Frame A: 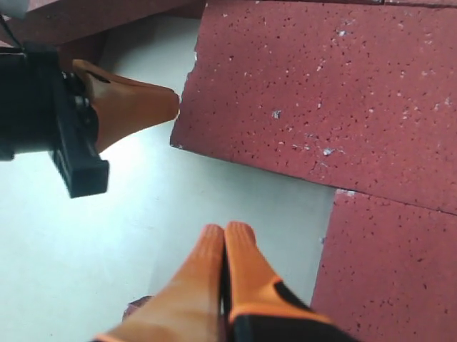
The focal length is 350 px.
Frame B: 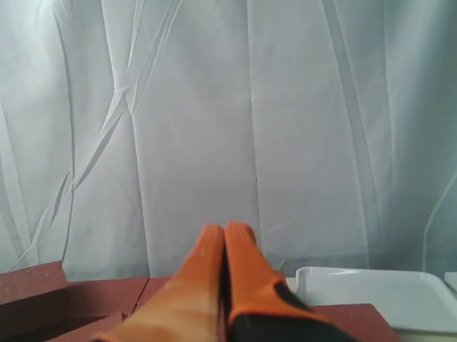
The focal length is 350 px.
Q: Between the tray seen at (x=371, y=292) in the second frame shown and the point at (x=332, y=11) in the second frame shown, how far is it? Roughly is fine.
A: Roughly 20 in
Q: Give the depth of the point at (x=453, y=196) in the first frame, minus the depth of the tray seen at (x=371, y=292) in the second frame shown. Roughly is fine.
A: -17 in
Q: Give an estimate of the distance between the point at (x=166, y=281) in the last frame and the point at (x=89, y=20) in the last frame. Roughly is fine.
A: Roughly 21 in
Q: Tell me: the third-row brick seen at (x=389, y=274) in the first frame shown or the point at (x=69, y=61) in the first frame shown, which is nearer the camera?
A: The third-row brick seen at (x=389, y=274) in the first frame shown
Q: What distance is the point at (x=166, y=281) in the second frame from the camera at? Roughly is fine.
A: Roughly 24 in
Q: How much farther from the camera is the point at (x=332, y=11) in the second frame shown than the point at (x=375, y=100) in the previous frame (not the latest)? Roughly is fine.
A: 17 in
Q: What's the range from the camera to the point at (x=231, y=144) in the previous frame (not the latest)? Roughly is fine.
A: Roughly 10 in
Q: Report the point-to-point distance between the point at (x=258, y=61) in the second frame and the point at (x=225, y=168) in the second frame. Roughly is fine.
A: Roughly 9 in
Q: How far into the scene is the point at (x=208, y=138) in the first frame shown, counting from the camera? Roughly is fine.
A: Roughly 10 in
